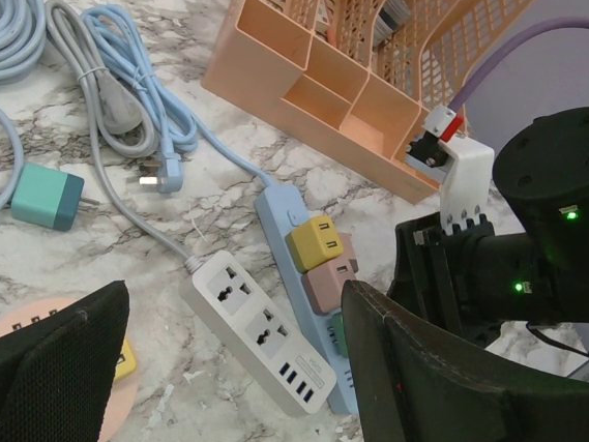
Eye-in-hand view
Input: Determine whether the spot at pixel (527, 11) is positioned at a distance of less than 200cm from the camera.
Output: yes
Input: What is the depth value of the spot at pixel (15, 357)? Use centimetres. Number only.
Output: 7.8
Input: Which is farther from the spot the photo was taken from, the spot at pixel (290, 415) or the spot at pixel (519, 376)?
Output: spot at pixel (290, 415)
Input: Is the spot at pixel (112, 399) at less than 62cm from the camera?
Output: yes
Input: In this image, which is closer: the spot at pixel (537, 311) or the spot at pixel (171, 269)?
Output: spot at pixel (537, 311)
Input: how far away is the spot at pixel (290, 415) from the spot at pixel (527, 11)
Use centimetres. Number only.
Output: 73.0
